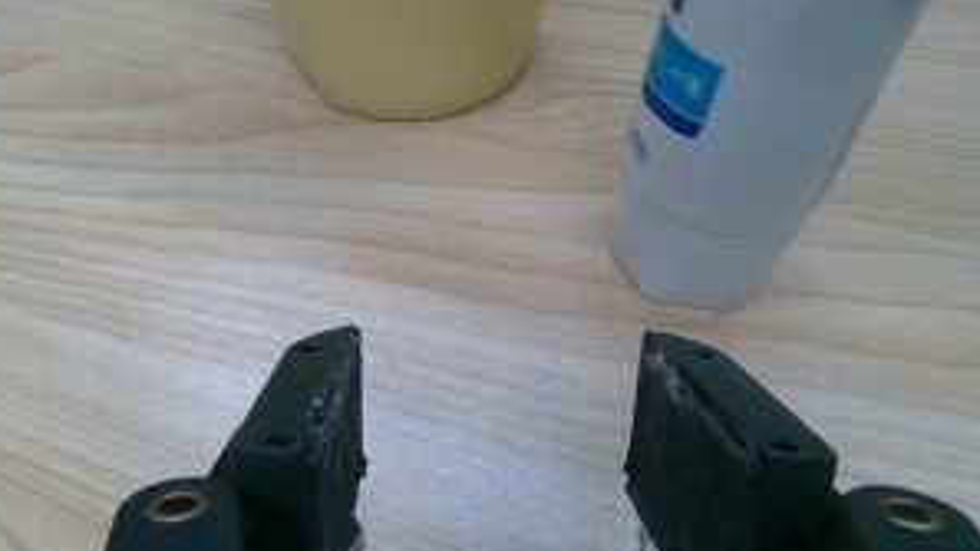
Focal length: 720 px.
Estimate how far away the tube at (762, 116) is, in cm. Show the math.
Physical span ≈ 3.5 cm
Edges: (650, 60), (842, 156)
Span in the image = √((842 − 650)² + (156 − 60)²) = 215 px
Distance = focal length × physical span / span in the image = 720 × 3.5 / 215 = 11.7 cm
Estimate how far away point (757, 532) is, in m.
0.072
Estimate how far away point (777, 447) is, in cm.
7.2
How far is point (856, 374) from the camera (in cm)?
14.5
